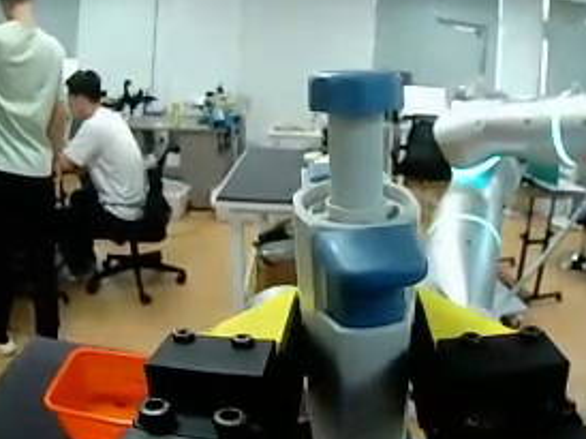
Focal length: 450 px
**Now determine: point (28, 18) or point (510, 22), which is farther from the camera?**
point (510, 22)

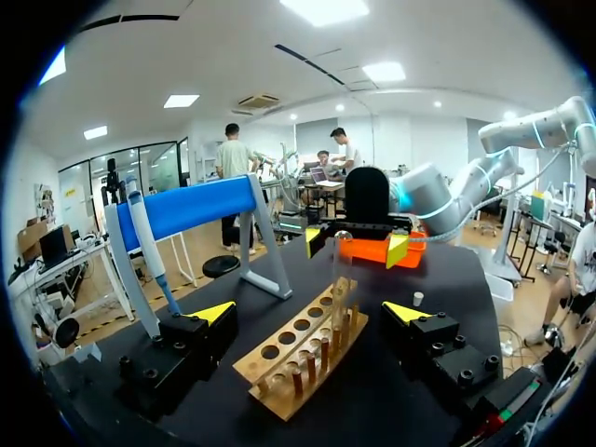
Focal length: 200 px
**Now determine: point (209, 177) or point (389, 217), which is farther from the camera?**
point (209, 177)

